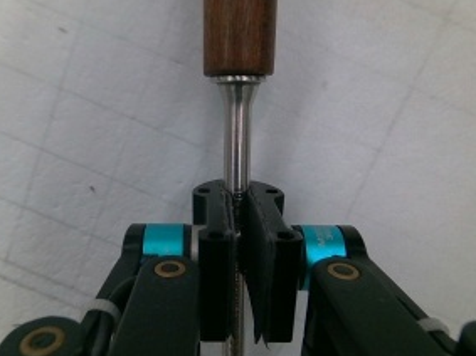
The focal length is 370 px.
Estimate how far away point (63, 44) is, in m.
0.107
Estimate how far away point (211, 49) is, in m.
0.078
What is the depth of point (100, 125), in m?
0.111
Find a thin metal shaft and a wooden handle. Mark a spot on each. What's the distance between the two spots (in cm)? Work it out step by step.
Thin metal shaft: pixel (238, 86), depth ≈ 8.1 cm
Wooden handle: pixel (241, 14), depth ≈ 7.4 cm
Offset across the image ≈ 1.3 cm
Depth offset = 8.1 - 7.4 = 0.7 cm
Distance = sqrt(offset across the image^2 + depth offset^2) = sqrt(1.3^2 + 0.7^2) = 1.5 cm
